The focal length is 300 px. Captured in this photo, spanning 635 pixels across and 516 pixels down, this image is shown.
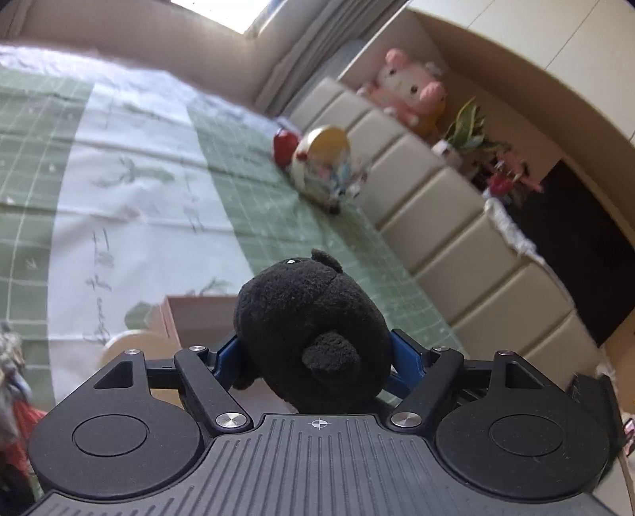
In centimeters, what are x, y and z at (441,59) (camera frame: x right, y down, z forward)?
(70.7, -116.5, 131.4)

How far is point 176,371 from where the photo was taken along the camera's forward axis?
8.4cm

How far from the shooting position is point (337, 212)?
2.752 ft

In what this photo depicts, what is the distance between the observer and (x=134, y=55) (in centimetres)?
121.5

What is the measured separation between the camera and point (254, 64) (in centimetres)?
169.5

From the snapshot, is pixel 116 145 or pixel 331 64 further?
pixel 331 64

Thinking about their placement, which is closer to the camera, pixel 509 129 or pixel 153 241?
pixel 153 241

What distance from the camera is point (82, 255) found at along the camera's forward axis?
0.27m

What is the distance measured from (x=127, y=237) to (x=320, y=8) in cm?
209.8

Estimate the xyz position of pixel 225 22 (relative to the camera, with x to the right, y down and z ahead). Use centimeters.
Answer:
(-61.4, -157.8, 140.6)

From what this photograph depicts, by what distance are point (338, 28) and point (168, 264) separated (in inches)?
80.63

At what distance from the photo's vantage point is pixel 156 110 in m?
0.62

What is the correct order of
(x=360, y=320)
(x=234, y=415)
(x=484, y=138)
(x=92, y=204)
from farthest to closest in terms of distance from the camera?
1. (x=484, y=138)
2. (x=92, y=204)
3. (x=360, y=320)
4. (x=234, y=415)

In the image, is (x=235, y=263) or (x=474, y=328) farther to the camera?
(x=474, y=328)

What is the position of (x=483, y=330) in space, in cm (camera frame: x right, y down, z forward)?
(44.8, 18.7, 70.1)

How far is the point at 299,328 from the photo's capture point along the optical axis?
10.8 centimetres

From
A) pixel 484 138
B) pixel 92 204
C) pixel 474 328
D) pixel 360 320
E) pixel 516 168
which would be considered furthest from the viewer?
pixel 484 138

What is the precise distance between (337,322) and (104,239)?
0.35 metres

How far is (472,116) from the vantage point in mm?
952

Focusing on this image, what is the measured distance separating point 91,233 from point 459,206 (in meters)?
0.86

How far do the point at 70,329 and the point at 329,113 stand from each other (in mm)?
1188

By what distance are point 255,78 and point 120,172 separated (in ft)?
5.90

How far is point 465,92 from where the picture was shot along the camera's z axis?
1.35 m
